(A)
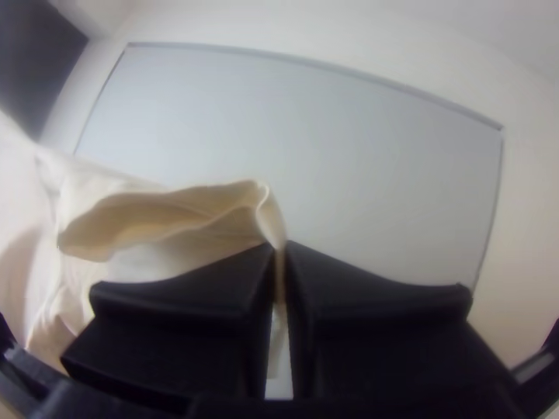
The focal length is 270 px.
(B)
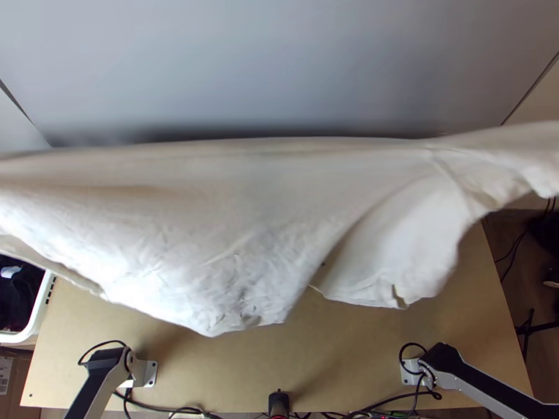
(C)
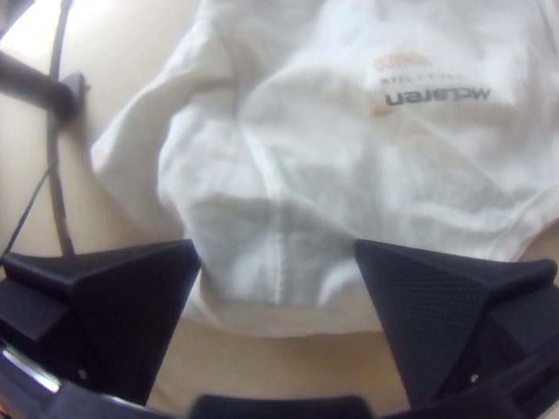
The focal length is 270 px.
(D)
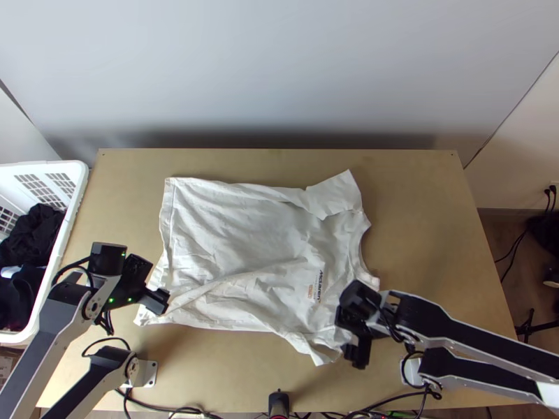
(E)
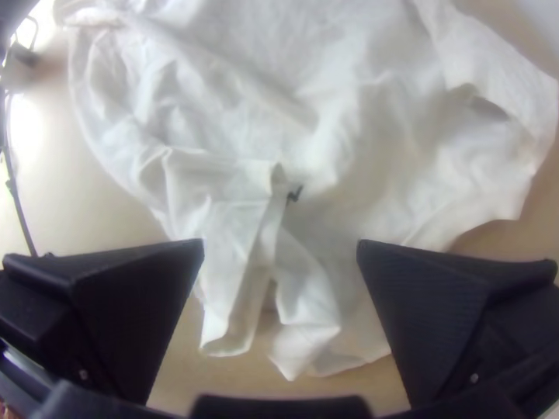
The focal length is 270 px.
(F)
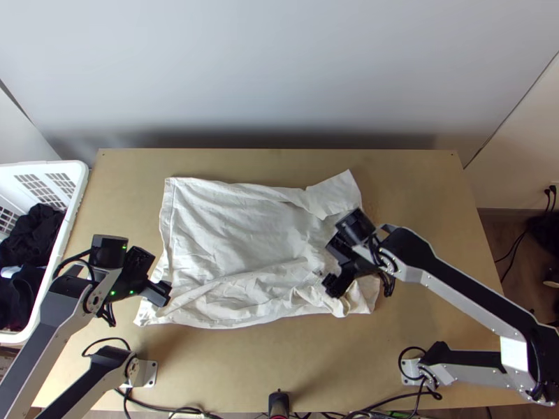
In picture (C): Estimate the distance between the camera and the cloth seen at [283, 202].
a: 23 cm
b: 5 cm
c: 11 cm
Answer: c
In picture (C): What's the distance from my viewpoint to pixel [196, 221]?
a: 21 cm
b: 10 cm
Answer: b
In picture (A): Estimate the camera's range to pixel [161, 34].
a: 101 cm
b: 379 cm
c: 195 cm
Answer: a
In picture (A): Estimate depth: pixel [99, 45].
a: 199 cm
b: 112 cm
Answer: b
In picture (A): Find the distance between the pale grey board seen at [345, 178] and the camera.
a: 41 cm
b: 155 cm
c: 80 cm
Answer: c
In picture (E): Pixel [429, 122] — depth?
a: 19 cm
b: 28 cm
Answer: a
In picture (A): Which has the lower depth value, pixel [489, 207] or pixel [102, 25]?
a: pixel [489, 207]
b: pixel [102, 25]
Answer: a
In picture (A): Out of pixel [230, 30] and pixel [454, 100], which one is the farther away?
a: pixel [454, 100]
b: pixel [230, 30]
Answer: b
